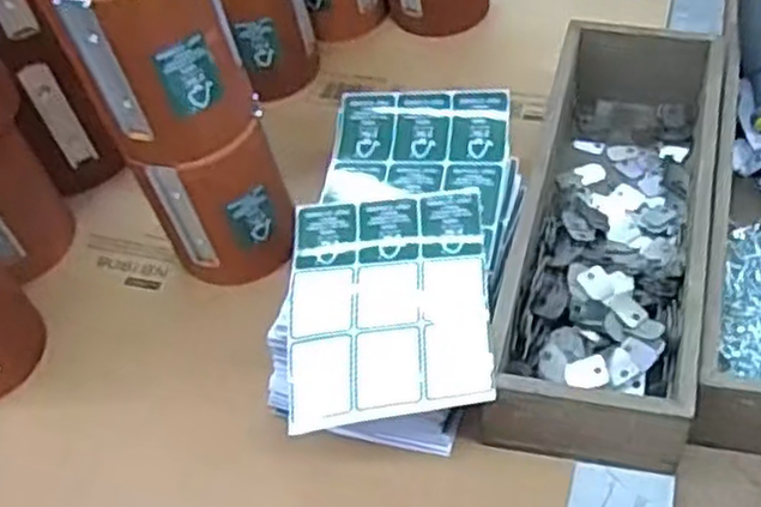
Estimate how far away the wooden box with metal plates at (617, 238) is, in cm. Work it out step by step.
Edges: (645, 29), (575, 459)
Actual span ≈ 25.6 cm
Apparent span = √((645 − 575)² + (459 − 29)²) = 436 px
Focal length ≈ 870 px
Depth = focal length × actual span / apparent span = 870 × 25.6 / 436 = 51.1 cm
